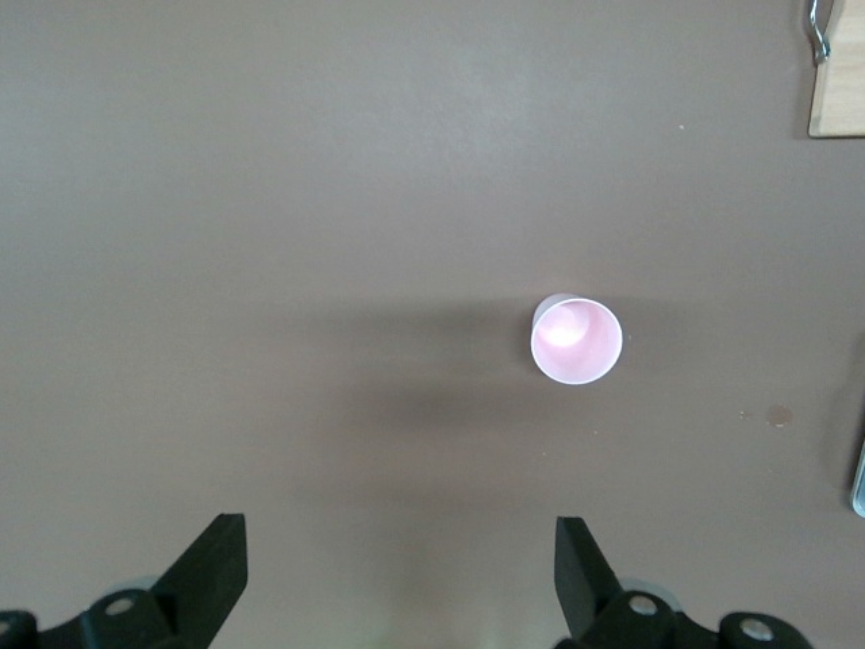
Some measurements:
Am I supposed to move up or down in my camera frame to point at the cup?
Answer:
up
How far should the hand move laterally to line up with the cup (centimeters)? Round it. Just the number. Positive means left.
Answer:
-15
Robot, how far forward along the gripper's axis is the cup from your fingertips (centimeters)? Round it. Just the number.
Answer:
36
